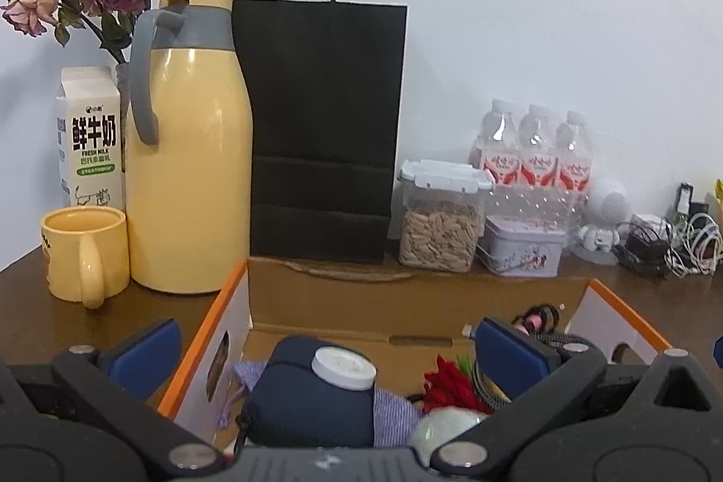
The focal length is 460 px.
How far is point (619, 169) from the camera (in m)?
0.68
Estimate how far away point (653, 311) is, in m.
0.48
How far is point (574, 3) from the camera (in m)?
0.61
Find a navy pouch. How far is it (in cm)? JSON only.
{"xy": [307, 407], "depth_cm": 23.6}
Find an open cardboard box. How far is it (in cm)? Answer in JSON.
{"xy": [413, 292], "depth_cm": 39.4}
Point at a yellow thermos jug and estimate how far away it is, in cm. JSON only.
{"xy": [190, 152], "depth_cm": 43.2}
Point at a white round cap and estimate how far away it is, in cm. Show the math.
Location: (343, 367)
Edge pixels: (313, 357), (374, 380)
Size in pixels = sqrt((374 - 313)^2 + (380 - 357)^2) = 65 px
Real size ≈ 4.0 cm
Depth = focal length * real size / size in pixels = 460 * 4.0 / 65 = 28.3 cm
